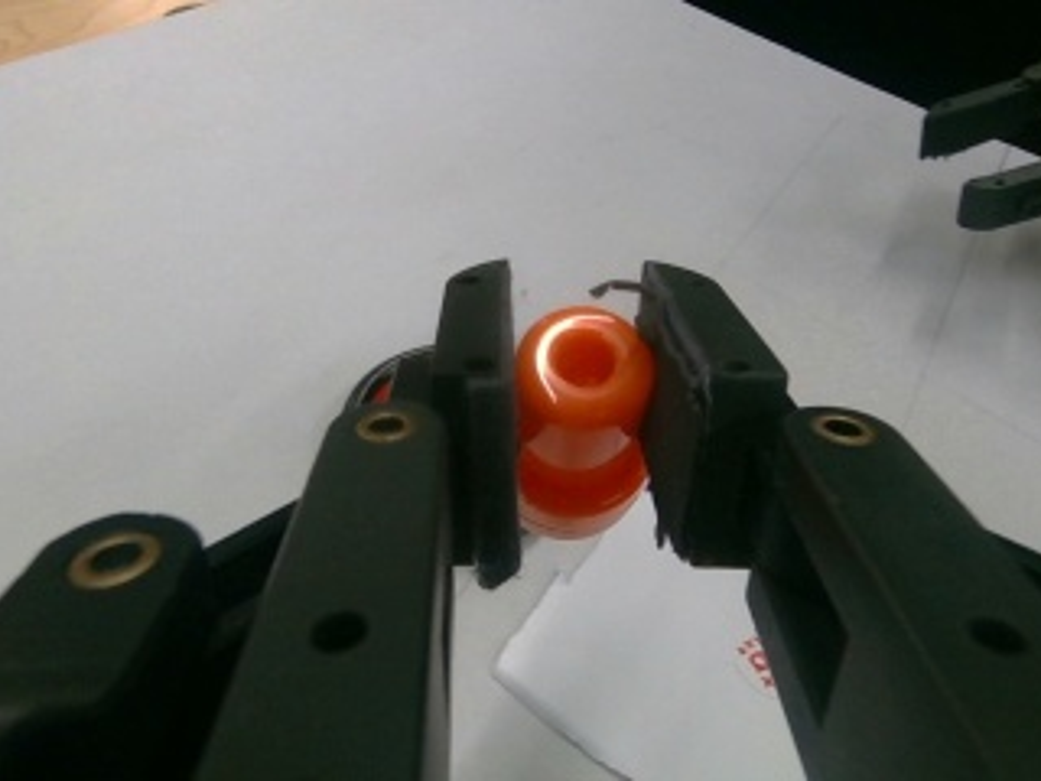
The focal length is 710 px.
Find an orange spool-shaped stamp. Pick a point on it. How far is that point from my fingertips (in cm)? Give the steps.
Where the fingertips would meet: pixel (558, 360), depth ≈ 10.8 cm
Orange spool-shaped stamp: pixel (587, 372), depth ≈ 10.5 cm
Forward = object depth - fingertip depth = 10.5 - 10.8 = -0.3 cm
Right of the fingertips ≈ 0.4 cm
Down from the fingertips ≈ 0.2 cm
Total distance = √(forward² + right² + down²) = √((-0.3)² + 0.4² + 0.2²) = 0.5 cm
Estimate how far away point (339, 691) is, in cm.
4.7
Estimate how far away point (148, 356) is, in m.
0.221
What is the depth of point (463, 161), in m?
0.318
